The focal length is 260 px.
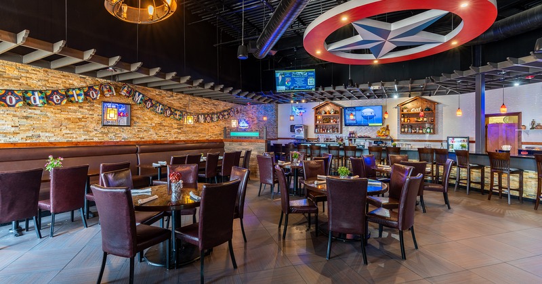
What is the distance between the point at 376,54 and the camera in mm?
6500

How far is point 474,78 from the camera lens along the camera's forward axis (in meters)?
7.50

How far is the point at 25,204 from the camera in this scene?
12.0 feet

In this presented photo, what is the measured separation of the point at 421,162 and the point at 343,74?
6809mm

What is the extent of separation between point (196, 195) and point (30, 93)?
5.10m

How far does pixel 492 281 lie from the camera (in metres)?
2.65

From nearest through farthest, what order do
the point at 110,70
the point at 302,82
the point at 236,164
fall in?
the point at 110,70 < the point at 236,164 < the point at 302,82

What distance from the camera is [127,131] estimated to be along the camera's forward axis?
7.56 meters

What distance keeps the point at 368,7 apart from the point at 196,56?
6611mm

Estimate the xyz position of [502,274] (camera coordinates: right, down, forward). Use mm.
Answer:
(2522, 1444, 2797)

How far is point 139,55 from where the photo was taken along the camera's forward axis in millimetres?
7180

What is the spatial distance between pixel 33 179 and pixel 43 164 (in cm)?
206

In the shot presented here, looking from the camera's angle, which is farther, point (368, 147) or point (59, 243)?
point (368, 147)

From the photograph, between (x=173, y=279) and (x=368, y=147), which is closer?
(x=173, y=279)

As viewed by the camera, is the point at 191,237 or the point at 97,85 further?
the point at 97,85

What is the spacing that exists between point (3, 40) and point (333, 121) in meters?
11.3

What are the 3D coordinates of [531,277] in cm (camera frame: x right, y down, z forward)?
(277, 145, 273)

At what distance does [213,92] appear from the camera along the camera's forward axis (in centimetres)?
928

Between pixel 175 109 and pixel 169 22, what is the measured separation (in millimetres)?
2732

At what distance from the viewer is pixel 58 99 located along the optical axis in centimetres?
582

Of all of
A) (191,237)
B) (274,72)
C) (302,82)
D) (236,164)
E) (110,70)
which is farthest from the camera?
(274,72)

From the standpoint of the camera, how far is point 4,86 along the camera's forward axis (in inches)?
203

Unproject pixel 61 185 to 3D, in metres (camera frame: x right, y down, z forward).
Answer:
(-3.21, 0.67, 3.93)
